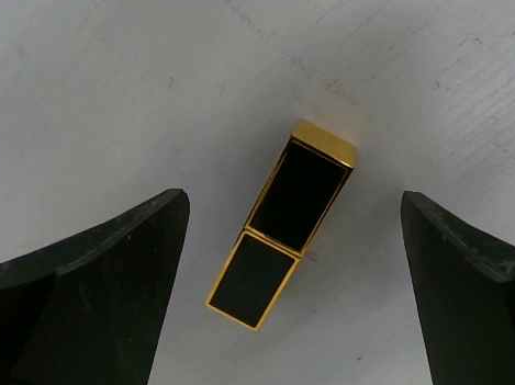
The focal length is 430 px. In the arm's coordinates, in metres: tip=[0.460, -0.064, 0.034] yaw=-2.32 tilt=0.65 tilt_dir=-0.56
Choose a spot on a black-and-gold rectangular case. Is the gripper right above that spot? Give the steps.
Black-and-gold rectangular case: at (283, 226)
Going straight down, the gripper lands at: (292, 201)
Offset right in the picture ≈ -0.002 m
Offset up in the picture ≈ -0.006 m
Picture right, in the arm's axes = (cos(yaw), sin(yaw)) = (cos(-2.32), sin(-2.32)) = (-0.681, -0.732)
Picture up, in the arm's axes = (-sin(yaw), cos(yaw)) = (0.732, -0.681)
Move = offset right × picture right + offset up × picture up = -0.002 × (-0.681, -0.732) + (-0.006) × (0.732, -0.681) = (-0.003, 0.006) m
Target = tip + move = (0.460, -0.064) + (-0.003, 0.006) = (0.457, -0.058) m
Distance to move = √((-0.003)² + 0.006²) = 0.007 m
Lined up (within 0.02 m)? 0.007 < 0.02, so yes
